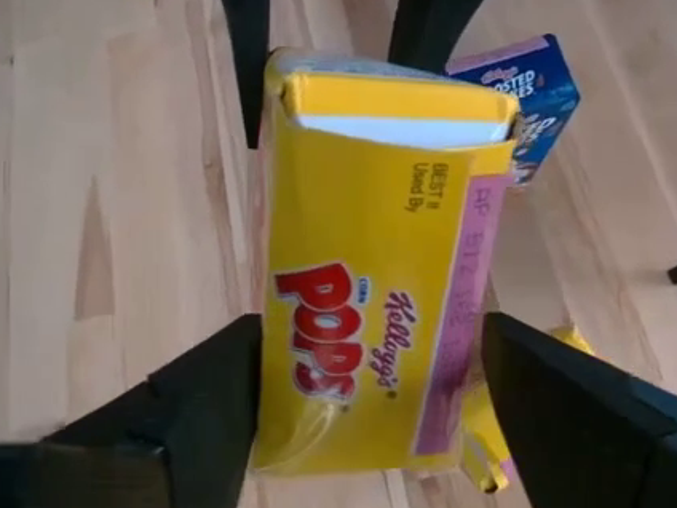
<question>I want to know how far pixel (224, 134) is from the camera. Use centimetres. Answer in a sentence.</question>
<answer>As far as I can tell, pixel (224, 134) is 41.2 cm from the camera.</answer>
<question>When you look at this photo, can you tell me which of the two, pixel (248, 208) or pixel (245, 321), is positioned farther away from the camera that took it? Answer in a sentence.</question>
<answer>Measured from the camera, the farther of pixel (248, 208) and pixel (245, 321) is pixel (248, 208).</answer>
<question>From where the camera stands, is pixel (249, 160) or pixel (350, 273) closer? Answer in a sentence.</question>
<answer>Between pixel (249, 160) and pixel (350, 273), the one closer to the camera is pixel (350, 273).</answer>
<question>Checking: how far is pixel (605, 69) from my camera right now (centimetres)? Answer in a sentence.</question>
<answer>In this image, the depth of pixel (605, 69) is roughly 40.0 cm.</answer>
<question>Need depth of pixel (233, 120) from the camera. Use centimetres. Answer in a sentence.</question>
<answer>Looking through the camera, pixel (233, 120) is about 41.4 cm away.</answer>
